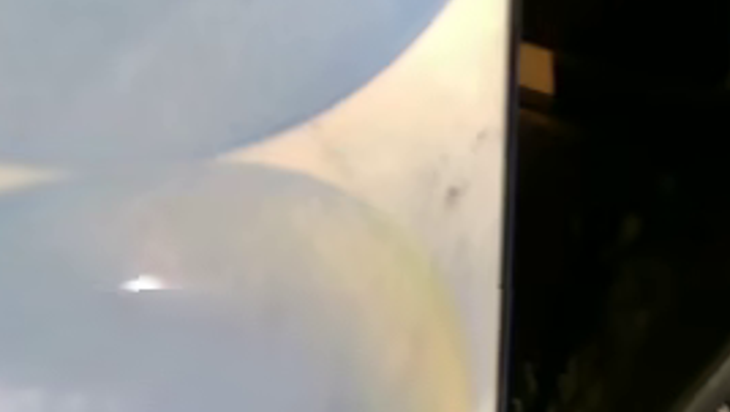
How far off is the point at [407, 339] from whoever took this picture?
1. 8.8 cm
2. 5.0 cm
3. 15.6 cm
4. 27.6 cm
1

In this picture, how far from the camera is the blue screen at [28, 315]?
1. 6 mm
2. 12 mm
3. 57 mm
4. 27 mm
3

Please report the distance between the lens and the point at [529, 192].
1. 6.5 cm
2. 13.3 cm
2

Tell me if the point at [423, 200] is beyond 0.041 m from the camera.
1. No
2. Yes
2

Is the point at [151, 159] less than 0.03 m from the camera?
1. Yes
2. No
2

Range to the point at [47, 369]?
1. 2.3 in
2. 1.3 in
1

